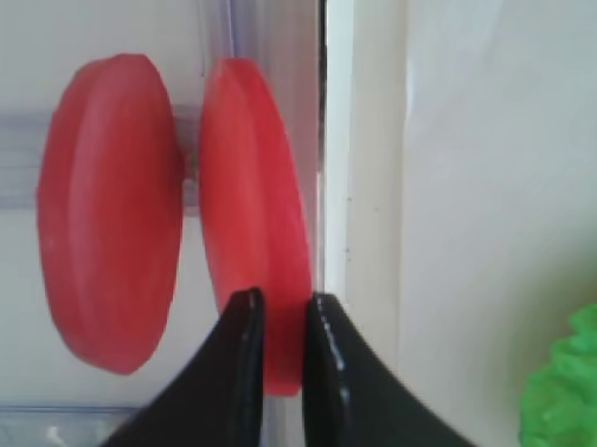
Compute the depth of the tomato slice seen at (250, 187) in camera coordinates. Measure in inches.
About 4.4 in.
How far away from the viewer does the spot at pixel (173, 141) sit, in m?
Roughly 0.177 m.
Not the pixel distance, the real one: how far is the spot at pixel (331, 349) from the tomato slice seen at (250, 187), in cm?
3.6 cm or so.
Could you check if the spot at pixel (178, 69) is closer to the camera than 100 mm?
No
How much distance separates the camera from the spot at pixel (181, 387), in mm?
It's roughly 83 mm from the lens.
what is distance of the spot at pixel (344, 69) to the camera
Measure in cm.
Roughly 17.8 cm.
